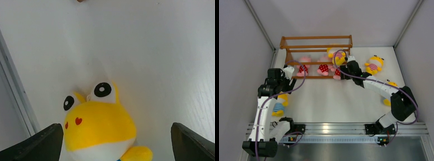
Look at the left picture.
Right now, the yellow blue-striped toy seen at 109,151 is 144 millimetres from the gripper tips.
